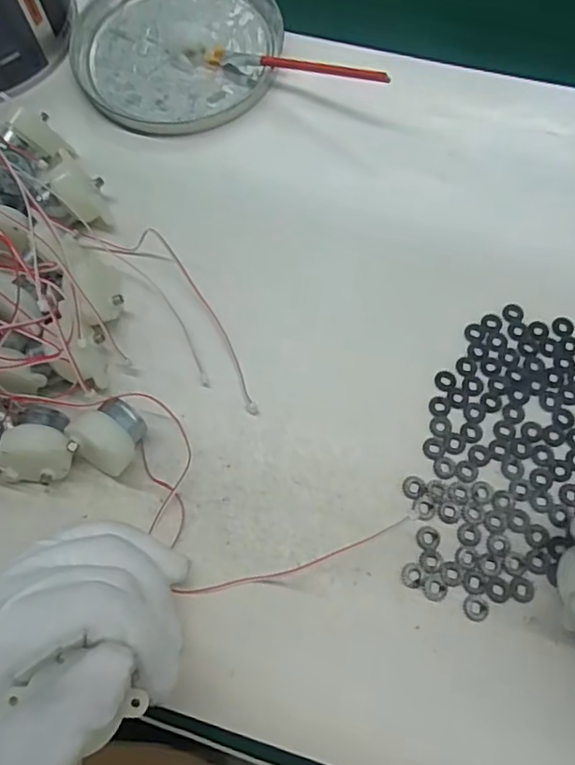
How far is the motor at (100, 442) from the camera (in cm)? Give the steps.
Edge pixels: (77, 416), (132, 462)
True size ~ 3.3 cm
Size in pixels = sqrt((132 - 77)**2 + (462 - 416)**2) = 72 px
Focal length ~ 580 px
Depth = focal length * true size / size in pixels = 580 * 3.3 / 72 = 26.6 cm
